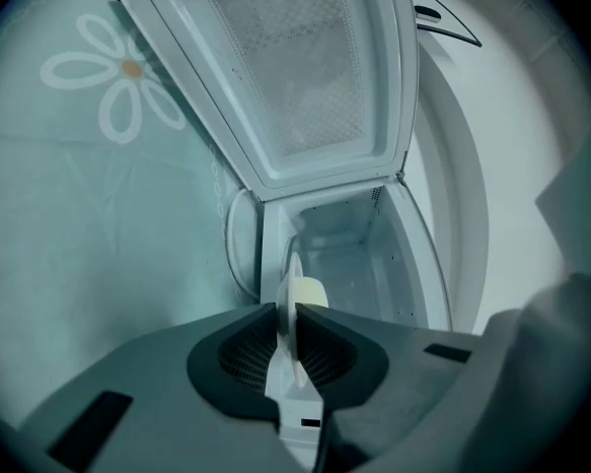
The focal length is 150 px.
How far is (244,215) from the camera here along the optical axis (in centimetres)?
22.9

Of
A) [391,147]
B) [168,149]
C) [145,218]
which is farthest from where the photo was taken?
[391,147]

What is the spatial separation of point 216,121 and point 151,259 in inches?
6.50

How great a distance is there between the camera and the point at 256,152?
18.5cm

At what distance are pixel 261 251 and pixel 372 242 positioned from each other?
27.9 cm

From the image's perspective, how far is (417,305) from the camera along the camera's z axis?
0.524 feet

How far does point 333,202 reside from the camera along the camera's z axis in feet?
0.861

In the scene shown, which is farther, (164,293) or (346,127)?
(346,127)

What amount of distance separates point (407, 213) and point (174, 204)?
284 millimetres

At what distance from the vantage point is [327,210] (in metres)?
0.302

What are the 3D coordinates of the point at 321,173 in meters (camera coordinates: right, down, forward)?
(0.039, -0.092, 0.212)

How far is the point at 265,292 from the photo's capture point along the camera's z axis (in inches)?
8.02

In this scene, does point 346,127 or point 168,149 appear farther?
point 346,127

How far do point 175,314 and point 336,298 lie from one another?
0.392 metres

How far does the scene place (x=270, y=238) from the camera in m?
0.239

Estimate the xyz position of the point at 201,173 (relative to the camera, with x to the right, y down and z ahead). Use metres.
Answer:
(-0.109, -0.074, 0.151)

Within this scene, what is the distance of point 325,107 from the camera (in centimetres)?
13.9

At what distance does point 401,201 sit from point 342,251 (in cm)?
26.5

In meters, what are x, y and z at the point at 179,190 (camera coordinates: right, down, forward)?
(-0.112, -0.044, 0.122)

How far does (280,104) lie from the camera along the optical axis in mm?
137

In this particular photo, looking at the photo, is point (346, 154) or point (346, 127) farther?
point (346, 154)

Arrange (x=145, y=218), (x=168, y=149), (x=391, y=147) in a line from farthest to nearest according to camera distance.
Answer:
(x=391, y=147)
(x=168, y=149)
(x=145, y=218)

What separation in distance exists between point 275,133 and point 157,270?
19.2 centimetres
